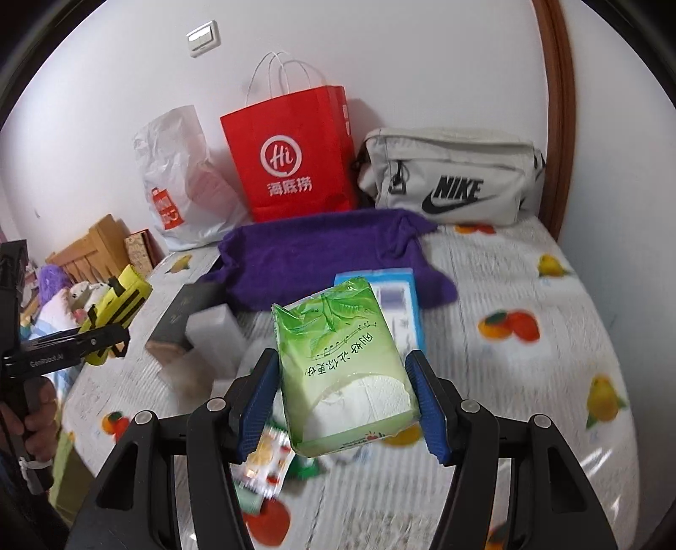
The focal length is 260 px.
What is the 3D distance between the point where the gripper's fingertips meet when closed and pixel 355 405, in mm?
39

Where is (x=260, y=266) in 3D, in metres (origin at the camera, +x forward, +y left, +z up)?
(0.435, 0.144, 0.037)

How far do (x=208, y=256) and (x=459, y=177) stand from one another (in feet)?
1.724

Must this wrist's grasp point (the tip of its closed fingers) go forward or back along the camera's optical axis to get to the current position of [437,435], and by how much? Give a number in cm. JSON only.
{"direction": "back", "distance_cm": 6.0}

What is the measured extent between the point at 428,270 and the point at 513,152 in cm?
31.0

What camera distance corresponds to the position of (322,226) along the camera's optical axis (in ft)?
1.574

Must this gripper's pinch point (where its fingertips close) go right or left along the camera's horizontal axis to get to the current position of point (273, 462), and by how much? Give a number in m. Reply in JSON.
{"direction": "left", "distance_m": 0.061}

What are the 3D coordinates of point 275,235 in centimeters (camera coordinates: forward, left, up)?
(49.1, 13.3, 10.1)

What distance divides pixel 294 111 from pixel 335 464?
508 mm

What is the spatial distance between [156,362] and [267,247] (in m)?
0.291

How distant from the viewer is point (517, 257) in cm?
35.8

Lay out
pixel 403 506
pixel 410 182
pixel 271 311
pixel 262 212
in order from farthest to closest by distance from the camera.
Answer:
pixel 262 212 > pixel 410 182 > pixel 271 311 > pixel 403 506

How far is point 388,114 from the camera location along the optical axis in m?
0.461

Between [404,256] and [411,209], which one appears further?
[411,209]

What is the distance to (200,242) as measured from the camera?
1.733ft

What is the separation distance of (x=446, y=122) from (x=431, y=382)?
565mm

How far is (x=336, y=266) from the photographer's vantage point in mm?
398

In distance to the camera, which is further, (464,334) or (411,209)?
(411,209)

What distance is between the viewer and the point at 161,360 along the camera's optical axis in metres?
0.267

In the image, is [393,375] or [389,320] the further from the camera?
[389,320]

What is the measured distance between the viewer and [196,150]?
0.415 m

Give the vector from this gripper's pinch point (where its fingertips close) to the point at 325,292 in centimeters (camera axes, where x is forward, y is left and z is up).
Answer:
(0.0, 1.0, 3.4)

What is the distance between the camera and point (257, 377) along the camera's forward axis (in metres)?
0.089

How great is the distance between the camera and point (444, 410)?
0.071m

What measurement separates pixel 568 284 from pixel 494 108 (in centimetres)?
40.0

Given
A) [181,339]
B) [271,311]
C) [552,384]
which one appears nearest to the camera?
[552,384]

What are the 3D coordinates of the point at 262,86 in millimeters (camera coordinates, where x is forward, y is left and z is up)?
(437, 184, 454)
